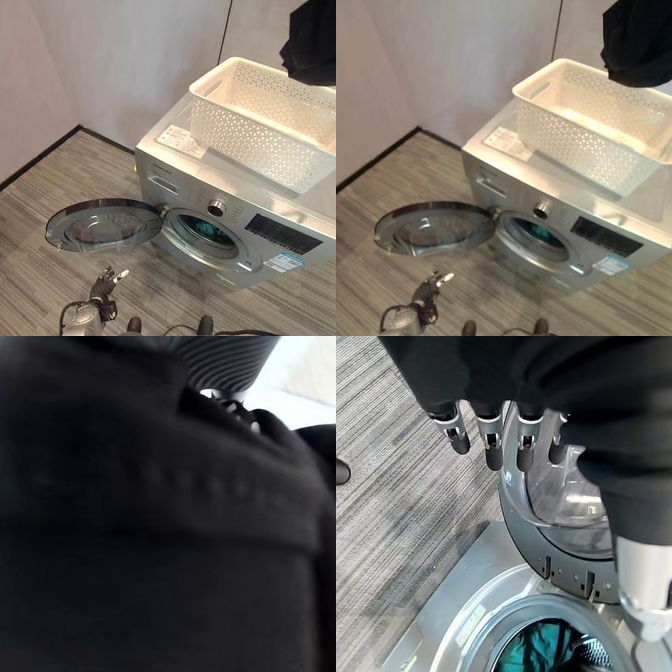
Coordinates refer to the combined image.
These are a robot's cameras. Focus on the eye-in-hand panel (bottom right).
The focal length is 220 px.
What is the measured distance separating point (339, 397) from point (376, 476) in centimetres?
17.5

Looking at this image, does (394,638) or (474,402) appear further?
(394,638)

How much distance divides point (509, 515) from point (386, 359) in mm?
460

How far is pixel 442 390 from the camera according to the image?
86mm

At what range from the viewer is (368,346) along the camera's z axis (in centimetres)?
52.1

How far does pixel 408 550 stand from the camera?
594 millimetres

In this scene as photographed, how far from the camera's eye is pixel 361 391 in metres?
0.522

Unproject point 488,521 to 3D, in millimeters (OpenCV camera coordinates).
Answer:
(-50, 59, 714)

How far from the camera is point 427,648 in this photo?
0.477 meters

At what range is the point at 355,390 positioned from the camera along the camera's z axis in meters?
0.516

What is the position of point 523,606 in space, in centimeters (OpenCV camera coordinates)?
(4.0, 20.9, 43.0)

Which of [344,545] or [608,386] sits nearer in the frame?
[608,386]

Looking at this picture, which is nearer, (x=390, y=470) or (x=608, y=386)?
(x=608, y=386)

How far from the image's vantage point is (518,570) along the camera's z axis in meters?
0.471

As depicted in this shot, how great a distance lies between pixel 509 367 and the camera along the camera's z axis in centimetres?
6.5

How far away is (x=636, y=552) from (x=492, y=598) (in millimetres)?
459

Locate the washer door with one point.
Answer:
(564,512)

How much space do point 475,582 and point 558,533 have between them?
273mm
